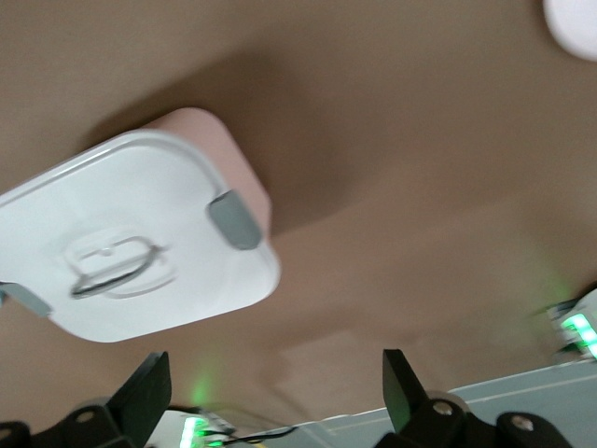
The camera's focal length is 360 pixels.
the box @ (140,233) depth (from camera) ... 377mm.
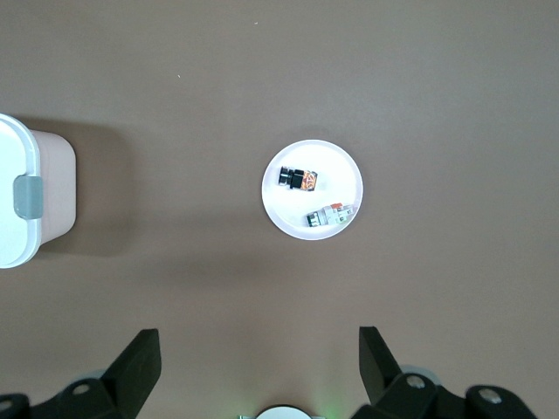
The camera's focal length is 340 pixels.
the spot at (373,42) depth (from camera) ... 593mm.
